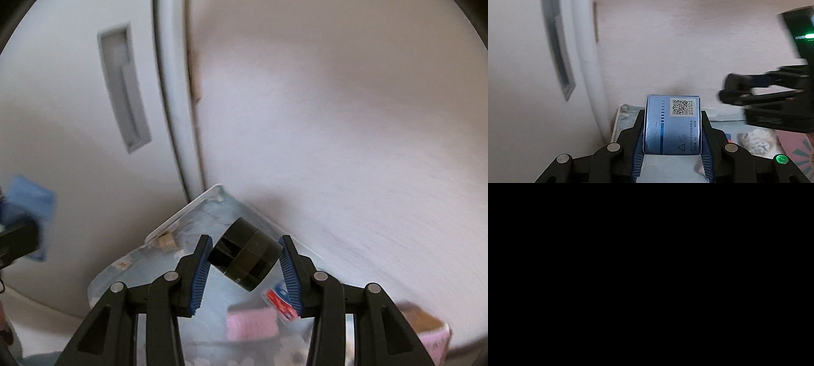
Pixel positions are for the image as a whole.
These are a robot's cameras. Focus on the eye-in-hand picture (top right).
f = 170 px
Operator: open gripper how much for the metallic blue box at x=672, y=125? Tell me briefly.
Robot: 1.3 inches, roughly.
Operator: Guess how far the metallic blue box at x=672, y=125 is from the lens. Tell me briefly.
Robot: 4.0 inches or so.
